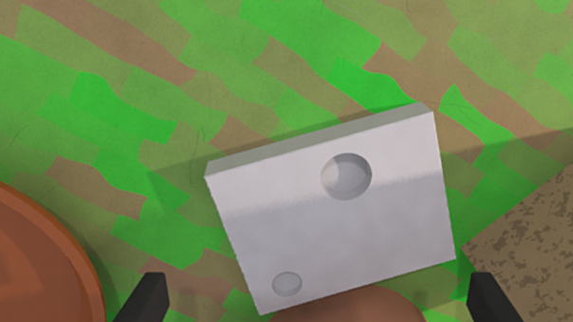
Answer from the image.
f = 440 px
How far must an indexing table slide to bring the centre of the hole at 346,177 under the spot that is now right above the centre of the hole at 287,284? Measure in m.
Roughly 0.054 m

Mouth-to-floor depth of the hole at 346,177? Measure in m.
Roughly 0.008 m

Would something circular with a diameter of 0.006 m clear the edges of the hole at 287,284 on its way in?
Yep

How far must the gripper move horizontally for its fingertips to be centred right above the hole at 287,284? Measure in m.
Roughly 0.025 m

